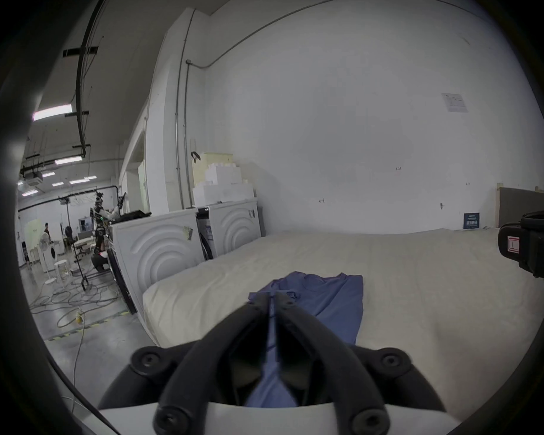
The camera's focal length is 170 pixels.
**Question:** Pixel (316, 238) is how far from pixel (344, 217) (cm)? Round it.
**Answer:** 32

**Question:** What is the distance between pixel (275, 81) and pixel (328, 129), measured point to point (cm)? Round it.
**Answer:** 82

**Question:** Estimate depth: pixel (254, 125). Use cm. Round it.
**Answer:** 160

